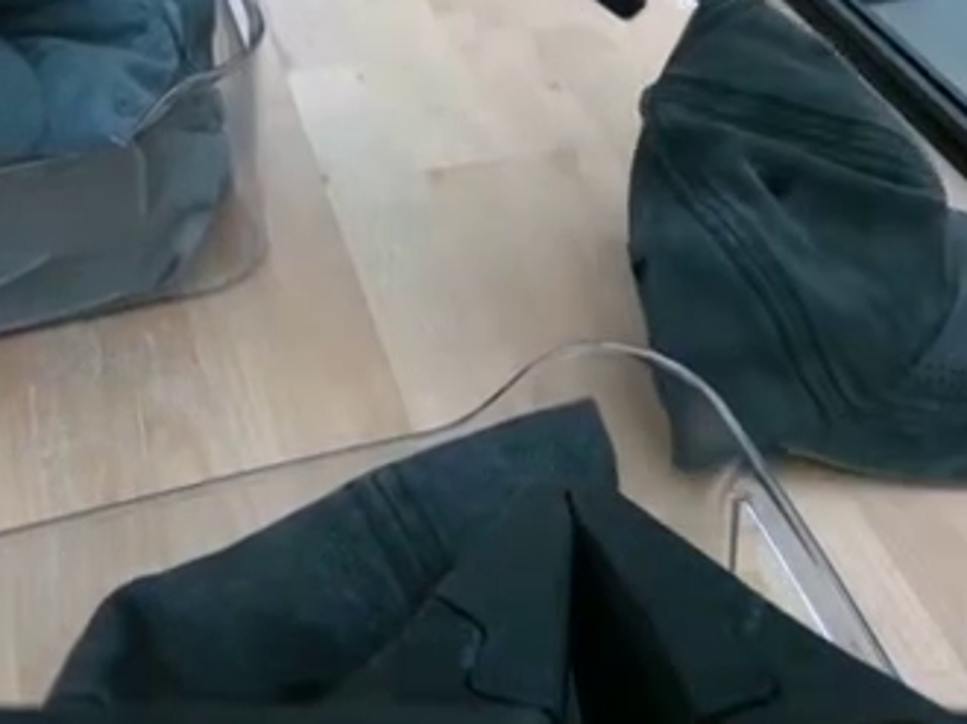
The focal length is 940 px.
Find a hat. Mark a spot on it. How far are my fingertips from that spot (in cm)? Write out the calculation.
Where the fingertips would meet: at (557, 513), depth ≈ 10.9 cm
Hat: at (912, 338), depth ≈ 32.5 cm
Forward = object depth − fingertip depth = 32.5 − 10.9 = 21.6 cm
Right of the fingertips ≈ 14.4 cm
Down from the fingertips ≈ -2.4 cm
Total distance = √(forward² + right² + down²) = √(21.6² + 14.4² + (-2.4)²) = 26.1 cm
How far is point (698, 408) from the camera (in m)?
0.337
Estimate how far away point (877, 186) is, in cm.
32.6
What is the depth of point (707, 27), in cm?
34.0
